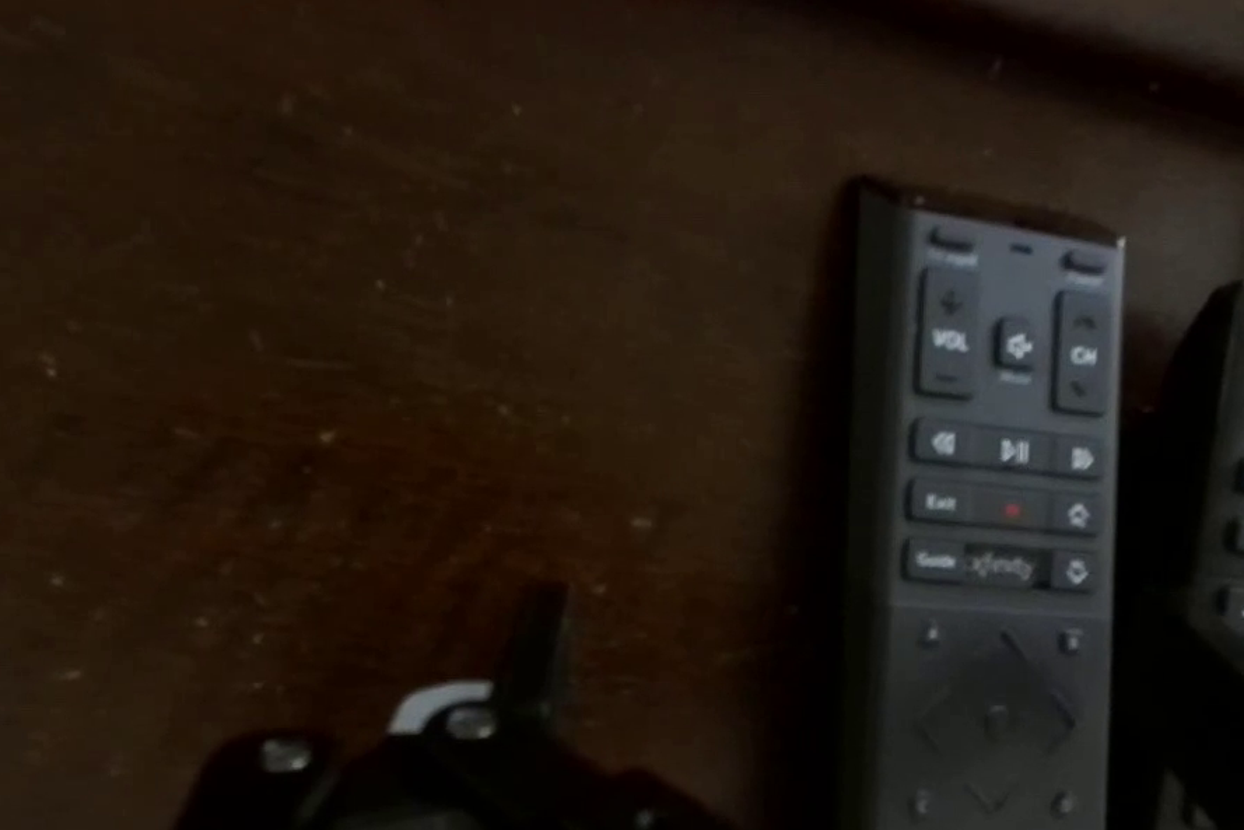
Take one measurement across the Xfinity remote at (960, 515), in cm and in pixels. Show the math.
Physical size ≈ 4.2 cm
Edge pixels: (850, 512), (1113, 521)
Size in the image = sqrt((1113 - 850)^2 + (521 - 512)^2) = 263 px
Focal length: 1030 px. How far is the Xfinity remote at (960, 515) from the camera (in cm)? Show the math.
Depth = focal length * physical size / size in the image = 1030 * 4.2 / 263 = 16.4 cm
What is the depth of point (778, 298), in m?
0.17
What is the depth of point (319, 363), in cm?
15.0
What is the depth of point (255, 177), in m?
0.15
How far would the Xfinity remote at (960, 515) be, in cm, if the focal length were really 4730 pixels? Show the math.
Depth = focal length * physical size / size in the image = 4730 * 4.2 / 263 = 75.5 cm
